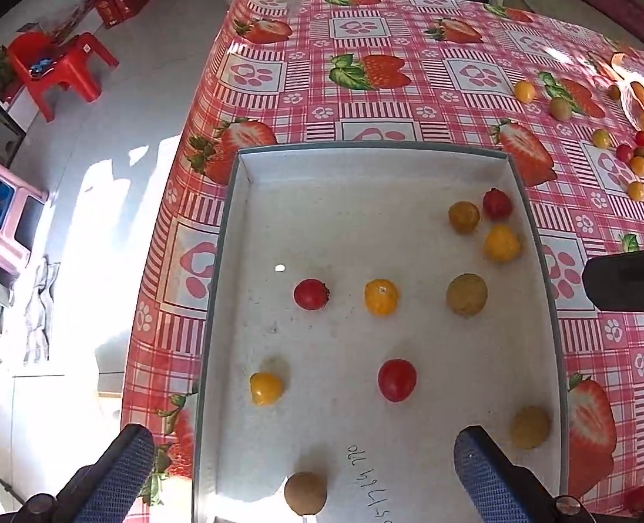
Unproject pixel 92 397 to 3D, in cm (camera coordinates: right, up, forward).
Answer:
(-59.6, -33.1, 75.2)

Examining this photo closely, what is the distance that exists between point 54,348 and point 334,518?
3.422 feet

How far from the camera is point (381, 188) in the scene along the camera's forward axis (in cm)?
27.0

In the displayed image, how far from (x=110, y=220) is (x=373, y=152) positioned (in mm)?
1040

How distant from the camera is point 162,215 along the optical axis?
22.3 centimetres

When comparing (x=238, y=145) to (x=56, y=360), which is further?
(x=56, y=360)

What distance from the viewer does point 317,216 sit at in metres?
0.26

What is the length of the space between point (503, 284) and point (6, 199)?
151.3cm

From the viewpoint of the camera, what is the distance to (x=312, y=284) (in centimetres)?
22.3

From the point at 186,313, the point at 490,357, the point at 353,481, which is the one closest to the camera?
the point at 353,481

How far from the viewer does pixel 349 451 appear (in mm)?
185

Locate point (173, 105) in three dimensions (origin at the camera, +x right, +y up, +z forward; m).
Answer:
(-0.567, 0.639, 1.262)

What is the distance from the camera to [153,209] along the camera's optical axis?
1.01m

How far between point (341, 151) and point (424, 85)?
158 mm

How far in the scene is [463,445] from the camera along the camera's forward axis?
3.72 inches

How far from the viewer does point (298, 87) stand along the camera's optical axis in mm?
348

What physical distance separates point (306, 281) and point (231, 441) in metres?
0.11

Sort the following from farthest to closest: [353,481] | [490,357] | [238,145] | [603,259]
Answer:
[238,145]
[490,357]
[353,481]
[603,259]

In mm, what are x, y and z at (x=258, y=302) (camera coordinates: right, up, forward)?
(-41, -26, 234)

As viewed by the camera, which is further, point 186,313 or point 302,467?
point 186,313

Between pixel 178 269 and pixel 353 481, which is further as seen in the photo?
pixel 178 269

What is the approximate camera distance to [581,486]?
15.9cm

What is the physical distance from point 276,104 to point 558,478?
1.241ft
